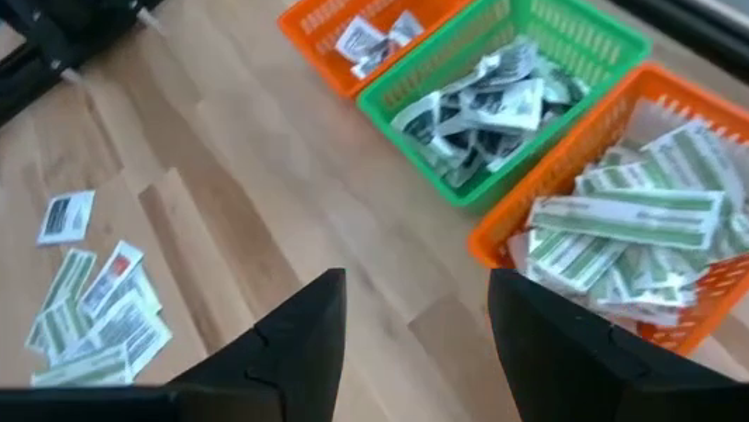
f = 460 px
- Sweeping the green-and-white strip packet at pixel <658, 215> away from the white packet at pixel <65, 225> means moving it which way in the image, right or left?
A) left
B) right
- B
- If you numbered the white packet at pixel <65, 225> and the green-and-white strip packet at pixel <658, 215> from right to left, which would get number 1: the green-and-white strip packet at pixel <658, 215> or the white packet at pixel <65, 225>?
A) the green-and-white strip packet
B) the white packet
- A
- If someone accidentally deleted half the image and the part of the green basket at pixel <527, 7> vanished, which half went, left or right?
A) left
B) right
- B
